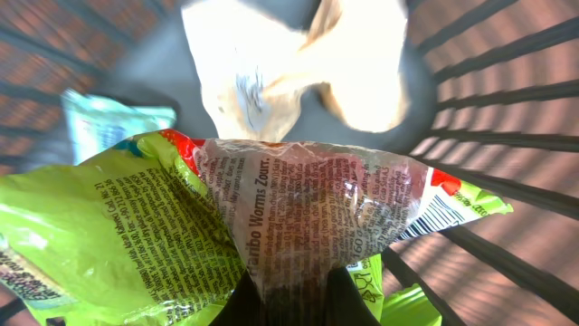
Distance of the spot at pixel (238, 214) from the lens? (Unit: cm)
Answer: Around 7.6 cm.
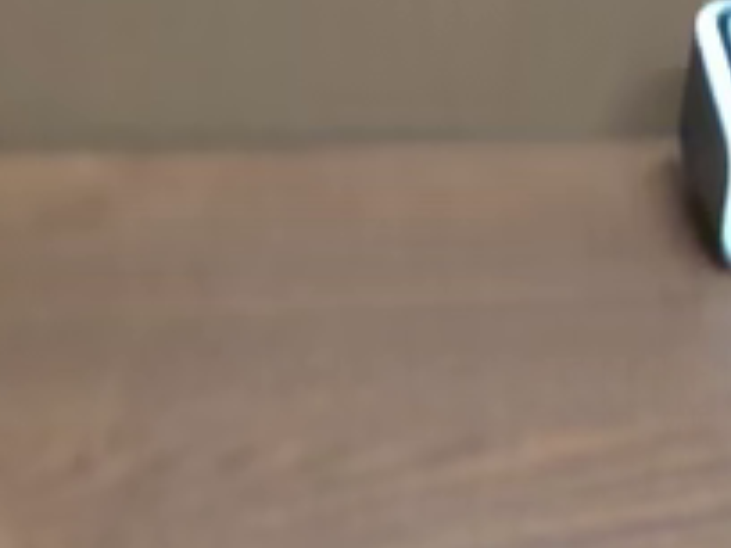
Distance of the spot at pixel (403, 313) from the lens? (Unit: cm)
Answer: Around 51.1 cm.
